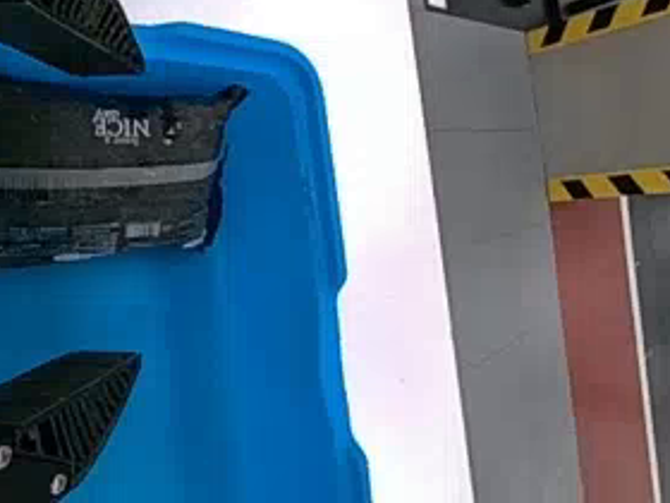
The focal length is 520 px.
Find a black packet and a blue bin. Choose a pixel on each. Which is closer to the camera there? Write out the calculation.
Black packet: at (87, 166), depth ≈ 20.1 cm
Blue bin: at (233, 434), depth ≈ 28.6 cm
Compare the depths: 20.1 < 28.6
Closer to the camera: black packet
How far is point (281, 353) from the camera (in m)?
0.269
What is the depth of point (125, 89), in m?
0.230
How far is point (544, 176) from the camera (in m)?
2.177
